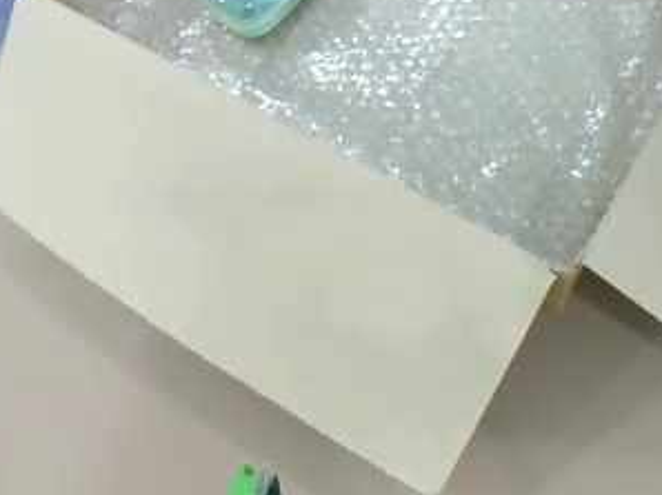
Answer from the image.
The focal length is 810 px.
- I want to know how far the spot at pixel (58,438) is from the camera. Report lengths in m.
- 0.467 m
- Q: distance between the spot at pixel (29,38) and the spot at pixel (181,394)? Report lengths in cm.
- 22.1 cm
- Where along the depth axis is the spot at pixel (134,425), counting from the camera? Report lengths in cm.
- 45.8 cm
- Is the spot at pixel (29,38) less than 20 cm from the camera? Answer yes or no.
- No
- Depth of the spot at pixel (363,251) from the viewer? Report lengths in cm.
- 36.1 cm
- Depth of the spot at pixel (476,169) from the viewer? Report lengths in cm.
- 43.8 cm
